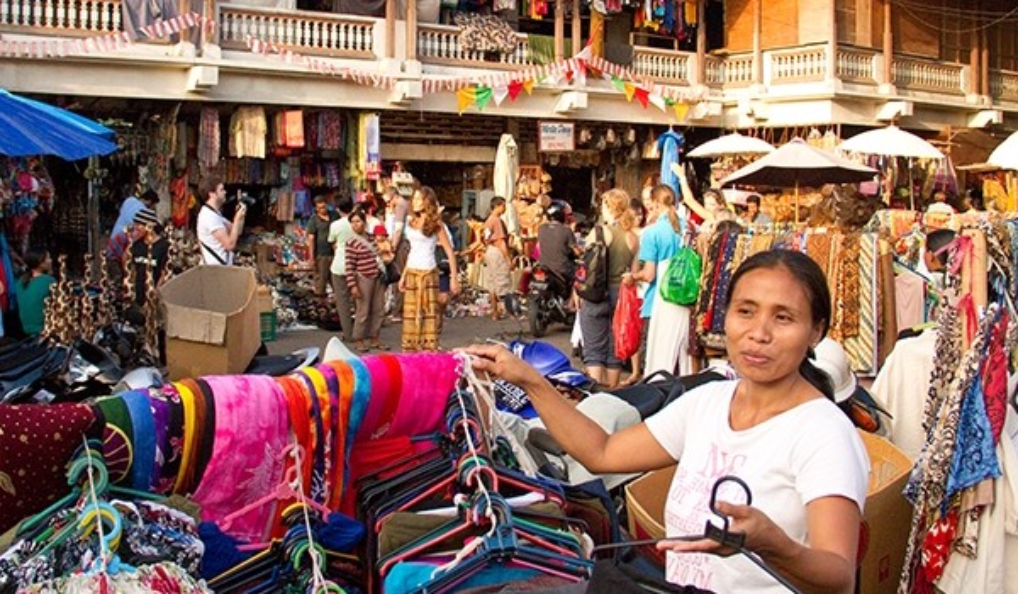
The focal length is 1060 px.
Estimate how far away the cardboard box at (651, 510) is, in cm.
317.4
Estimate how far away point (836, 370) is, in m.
4.711
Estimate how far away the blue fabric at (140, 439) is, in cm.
233.6
